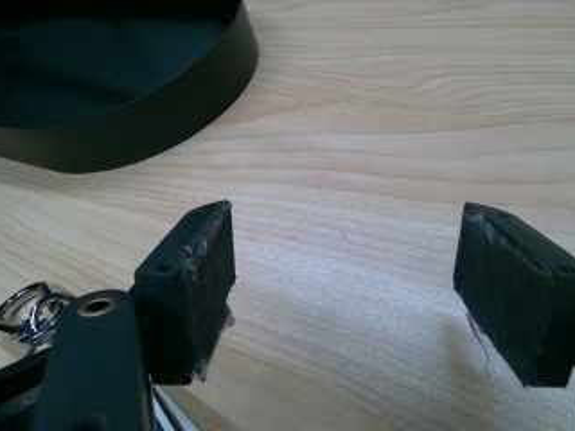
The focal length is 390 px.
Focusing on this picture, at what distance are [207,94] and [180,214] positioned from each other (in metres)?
0.06

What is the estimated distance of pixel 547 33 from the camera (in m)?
0.18

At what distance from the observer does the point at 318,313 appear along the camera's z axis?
0.13 metres

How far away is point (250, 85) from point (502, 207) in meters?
0.14

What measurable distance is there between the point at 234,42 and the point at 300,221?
103 mm

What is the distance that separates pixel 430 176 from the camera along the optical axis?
148 mm

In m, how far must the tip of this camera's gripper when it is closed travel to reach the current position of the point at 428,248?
0.04

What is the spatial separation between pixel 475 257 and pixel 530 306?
0.02 metres

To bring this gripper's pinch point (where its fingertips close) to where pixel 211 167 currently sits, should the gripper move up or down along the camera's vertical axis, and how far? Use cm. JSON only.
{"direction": "up", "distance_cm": 2.8}

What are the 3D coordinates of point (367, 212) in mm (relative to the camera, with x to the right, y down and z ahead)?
(30, -1, 145)

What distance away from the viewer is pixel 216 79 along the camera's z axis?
0.19m

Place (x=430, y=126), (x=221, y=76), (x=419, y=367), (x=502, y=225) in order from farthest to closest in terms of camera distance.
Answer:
(x=221, y=76) > (x=430, y=126) > (x=419, y=367) > (x=502, y=225)

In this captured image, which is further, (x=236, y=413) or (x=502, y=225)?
(x=236, y=413)

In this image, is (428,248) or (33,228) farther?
(33,228)

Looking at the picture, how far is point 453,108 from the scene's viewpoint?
167mm

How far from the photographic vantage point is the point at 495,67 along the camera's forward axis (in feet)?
0.58

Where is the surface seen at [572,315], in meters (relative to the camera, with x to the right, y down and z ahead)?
(0.049, 0.017, 0.064)

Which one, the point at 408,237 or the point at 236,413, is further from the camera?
the point at 408,237

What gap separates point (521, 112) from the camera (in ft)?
0.51

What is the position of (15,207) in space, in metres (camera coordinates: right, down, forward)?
(-0.131, -0.004, 0.196)

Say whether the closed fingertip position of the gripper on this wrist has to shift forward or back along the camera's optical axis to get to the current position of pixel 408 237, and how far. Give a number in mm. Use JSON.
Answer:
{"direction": "forward", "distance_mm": 23}

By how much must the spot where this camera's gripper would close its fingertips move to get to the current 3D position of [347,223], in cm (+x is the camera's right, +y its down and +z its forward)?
(0.6, -0.3, 3.2)

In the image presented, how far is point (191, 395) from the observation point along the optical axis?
12.0 cm

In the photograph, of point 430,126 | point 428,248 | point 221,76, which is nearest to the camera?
point 428,248

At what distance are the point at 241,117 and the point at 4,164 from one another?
0.440ft

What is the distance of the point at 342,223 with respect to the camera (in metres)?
0.14
